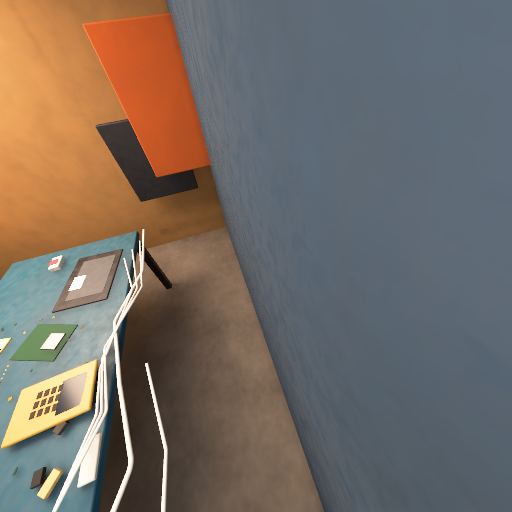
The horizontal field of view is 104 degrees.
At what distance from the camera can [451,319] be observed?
10.0 cm

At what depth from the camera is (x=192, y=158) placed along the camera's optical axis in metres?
1.841

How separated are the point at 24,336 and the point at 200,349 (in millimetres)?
1105

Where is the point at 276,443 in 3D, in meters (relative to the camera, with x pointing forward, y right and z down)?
(1.291, 0.134, 1.228)

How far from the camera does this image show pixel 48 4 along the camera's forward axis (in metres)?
1.243

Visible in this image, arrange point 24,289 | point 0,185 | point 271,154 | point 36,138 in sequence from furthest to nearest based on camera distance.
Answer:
point 0,185, point 36,138, point 24,289, point 271,154

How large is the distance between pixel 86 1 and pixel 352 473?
256.6 centimetres

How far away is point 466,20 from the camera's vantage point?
2.59 inches

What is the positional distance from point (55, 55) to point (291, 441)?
3.091 m

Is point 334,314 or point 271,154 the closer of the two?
point 334,314

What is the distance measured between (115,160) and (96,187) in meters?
0.379

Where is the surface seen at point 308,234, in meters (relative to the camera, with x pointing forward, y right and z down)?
(0.234, 0.062, -0.026)

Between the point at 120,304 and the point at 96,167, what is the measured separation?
1511 millimetres

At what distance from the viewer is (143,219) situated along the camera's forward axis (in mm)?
2415

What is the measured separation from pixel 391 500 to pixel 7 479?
135.6 centimetres

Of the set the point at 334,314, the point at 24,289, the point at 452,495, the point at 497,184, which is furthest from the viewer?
the point at 24,289

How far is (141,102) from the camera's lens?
1.475 m

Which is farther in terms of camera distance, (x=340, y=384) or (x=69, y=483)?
(x=69, y=483)

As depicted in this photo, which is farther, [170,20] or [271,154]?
[170,20]

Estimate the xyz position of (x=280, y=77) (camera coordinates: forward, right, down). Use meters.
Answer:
(0.191, 0.024, -0.173)

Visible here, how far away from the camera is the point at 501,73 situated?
0.203ft

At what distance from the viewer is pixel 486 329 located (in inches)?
3.40

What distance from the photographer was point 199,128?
1.697m
